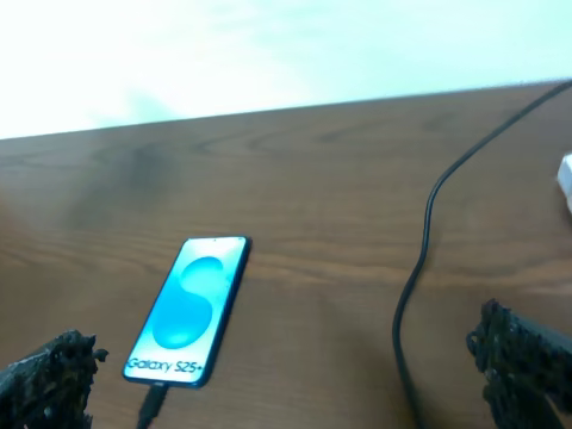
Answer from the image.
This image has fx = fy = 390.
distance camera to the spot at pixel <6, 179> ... 65.6 centimeters
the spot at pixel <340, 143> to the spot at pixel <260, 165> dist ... 10.8 centimeters
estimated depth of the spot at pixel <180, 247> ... 42.0 centimeters
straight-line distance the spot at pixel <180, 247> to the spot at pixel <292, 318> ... 16.4 centimeters
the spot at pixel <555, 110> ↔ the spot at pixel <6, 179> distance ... 83.7 centimeters
